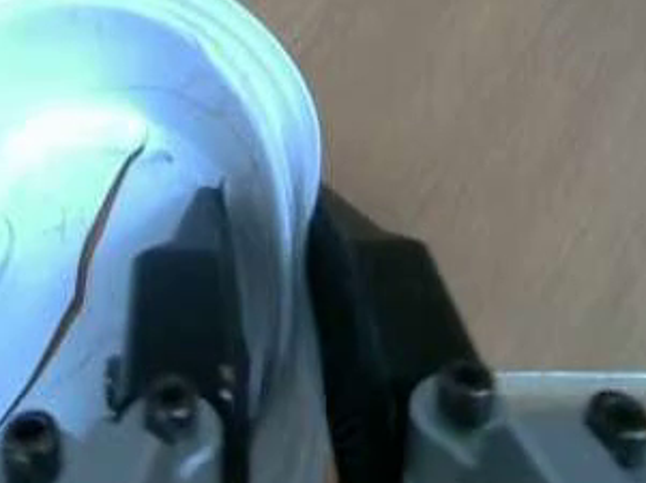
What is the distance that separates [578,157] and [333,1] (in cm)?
5.6

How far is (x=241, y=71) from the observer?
0.455ft

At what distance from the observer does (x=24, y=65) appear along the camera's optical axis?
0.138 metres

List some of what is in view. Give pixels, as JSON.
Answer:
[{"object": "cracked white disc", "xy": [5, 267]}]

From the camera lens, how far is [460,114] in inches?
6.00

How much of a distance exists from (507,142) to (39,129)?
3.89 inches

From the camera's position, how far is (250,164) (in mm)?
142

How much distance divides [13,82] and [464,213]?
96mm

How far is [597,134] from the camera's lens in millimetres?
155

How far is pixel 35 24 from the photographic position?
0.134m

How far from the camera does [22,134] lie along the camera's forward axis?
0.464 ft

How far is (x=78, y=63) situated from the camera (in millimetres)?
140

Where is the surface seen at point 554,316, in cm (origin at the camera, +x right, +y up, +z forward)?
(4.3, -1.1, 14.2)

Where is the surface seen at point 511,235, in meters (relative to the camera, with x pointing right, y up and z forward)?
(0.036, 0.001, 0.146)

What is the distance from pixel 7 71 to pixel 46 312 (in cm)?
3.9
